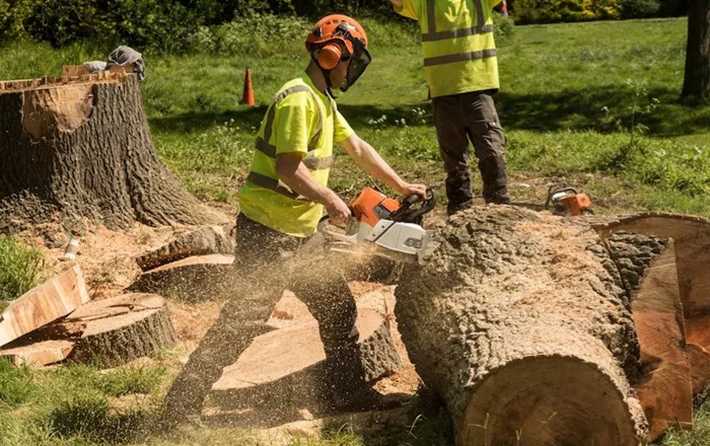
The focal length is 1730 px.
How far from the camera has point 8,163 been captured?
12.7 meters

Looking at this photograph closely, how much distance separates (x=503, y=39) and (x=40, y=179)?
88.3 ft

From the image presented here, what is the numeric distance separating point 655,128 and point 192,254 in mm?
11470

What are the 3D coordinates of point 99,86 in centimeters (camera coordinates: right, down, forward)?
(-191, -102, 1294)

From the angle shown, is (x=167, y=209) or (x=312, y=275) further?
(x=167, y=209)

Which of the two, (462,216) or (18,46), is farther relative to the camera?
(18,46)

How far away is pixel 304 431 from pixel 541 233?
4.77ft

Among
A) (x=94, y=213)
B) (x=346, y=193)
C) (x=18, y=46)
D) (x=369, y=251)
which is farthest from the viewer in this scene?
(x=18, y=46)

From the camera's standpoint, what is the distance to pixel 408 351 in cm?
860

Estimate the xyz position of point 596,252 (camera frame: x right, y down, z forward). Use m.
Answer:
(1.10, 0.14, 7.88)

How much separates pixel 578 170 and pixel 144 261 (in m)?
5.82

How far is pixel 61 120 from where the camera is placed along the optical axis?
41.5ft

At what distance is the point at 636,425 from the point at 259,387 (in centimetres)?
303

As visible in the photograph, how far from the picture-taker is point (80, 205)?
12911 millimetres

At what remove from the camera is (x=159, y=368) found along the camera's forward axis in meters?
9.54

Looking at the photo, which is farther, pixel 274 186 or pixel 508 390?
pixel 274 186

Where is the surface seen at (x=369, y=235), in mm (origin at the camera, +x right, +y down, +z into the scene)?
(68, 59, 7980)

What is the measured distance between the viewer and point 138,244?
42.7 feet

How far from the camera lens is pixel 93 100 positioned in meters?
12.9

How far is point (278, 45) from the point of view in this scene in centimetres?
3418

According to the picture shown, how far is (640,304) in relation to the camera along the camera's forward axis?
765cm

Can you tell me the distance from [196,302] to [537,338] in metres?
5.14

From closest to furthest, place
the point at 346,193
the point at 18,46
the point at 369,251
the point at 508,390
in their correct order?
1. the point at 508,390
2. the point at 369,251
3. the point at 346,193
4. the point at 18,46
